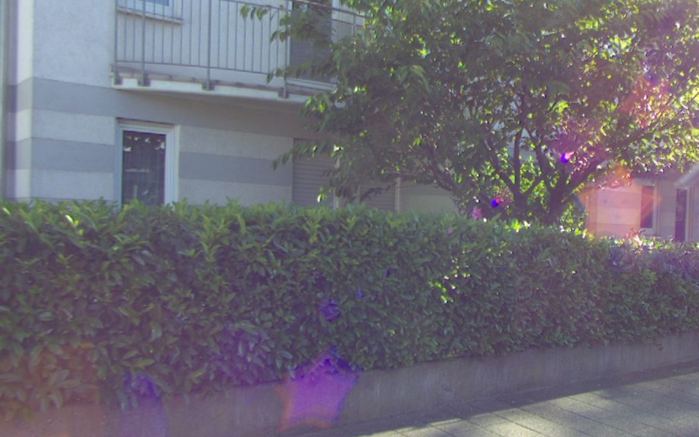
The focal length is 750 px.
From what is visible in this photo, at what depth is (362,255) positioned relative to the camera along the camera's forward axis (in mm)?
4984

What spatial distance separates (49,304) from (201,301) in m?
0.81

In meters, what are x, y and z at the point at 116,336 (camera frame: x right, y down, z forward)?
(-1.24, 0.61, 4.11)

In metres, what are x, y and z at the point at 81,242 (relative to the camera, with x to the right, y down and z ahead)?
(-1.38, 0.12, 4.03)

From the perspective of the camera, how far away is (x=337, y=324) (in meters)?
4.93

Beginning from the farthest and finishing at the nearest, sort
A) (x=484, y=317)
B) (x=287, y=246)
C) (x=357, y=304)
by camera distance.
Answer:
(x=484, y=317) > (x=357, y=304) > (x=287, y=246)

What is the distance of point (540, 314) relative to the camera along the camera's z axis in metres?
6.10

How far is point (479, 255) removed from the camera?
5.58 m

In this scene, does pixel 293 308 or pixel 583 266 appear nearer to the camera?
pixel 293 308

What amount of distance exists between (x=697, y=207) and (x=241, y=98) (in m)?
10.9

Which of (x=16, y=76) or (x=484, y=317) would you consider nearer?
(x=484, y=317)

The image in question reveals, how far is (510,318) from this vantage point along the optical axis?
19.2 ft

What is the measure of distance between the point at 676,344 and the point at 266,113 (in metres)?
5.50

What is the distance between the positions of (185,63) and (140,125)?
2.89ft

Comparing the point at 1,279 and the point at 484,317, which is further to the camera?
the point at 484,317

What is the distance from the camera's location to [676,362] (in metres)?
7.32

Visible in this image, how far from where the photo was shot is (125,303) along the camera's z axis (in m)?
4.18

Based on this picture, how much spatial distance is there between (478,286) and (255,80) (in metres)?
4.21

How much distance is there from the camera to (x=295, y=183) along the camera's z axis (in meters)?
9.87

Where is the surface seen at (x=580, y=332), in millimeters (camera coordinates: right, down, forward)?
(2067, 971, 6479)

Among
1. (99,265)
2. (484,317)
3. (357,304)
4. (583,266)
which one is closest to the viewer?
(99,265)

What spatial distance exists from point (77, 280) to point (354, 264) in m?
1.73

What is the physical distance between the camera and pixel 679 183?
1502 cm
